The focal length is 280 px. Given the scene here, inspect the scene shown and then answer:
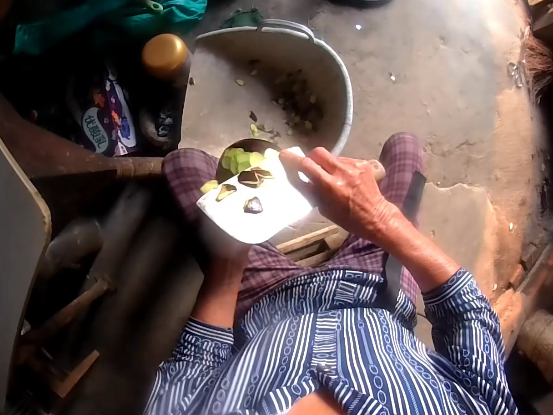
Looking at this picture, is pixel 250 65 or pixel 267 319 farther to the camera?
pixel 250 65

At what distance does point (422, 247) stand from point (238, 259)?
237 millimetres

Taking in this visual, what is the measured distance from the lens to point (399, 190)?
1.645ft

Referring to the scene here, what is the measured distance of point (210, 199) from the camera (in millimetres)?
281

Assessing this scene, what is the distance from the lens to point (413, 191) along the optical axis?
1.611ft

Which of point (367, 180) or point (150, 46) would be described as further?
point (150, 46)

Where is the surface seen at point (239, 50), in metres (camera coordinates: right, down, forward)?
(-0.090, -0.443, 0.693)

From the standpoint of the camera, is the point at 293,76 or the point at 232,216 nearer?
the point at 232,216

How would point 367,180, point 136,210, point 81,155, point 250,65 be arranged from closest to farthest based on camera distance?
point 367,180, point 81,155, point 250,65, point 136,210

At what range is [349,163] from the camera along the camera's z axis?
0.985 feet

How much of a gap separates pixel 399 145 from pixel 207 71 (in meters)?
0.521

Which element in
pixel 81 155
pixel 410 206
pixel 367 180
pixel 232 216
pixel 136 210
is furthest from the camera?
pixel 136 210

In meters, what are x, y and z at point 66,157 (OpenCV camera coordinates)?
(-0.308, -0.079, 0.324)

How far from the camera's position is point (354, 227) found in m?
0.308

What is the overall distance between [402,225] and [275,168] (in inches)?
6.56

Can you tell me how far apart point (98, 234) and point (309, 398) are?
97.0 centimetres

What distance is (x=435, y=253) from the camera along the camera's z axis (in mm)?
308

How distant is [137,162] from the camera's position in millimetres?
529

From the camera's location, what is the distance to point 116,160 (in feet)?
1.468

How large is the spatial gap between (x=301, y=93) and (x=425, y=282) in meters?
0.670

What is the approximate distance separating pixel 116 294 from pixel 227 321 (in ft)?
2.490

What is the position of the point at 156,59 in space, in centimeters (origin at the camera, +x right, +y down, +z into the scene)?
(-30.6, -40.2, 62.0)

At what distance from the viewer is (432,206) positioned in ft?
2.918
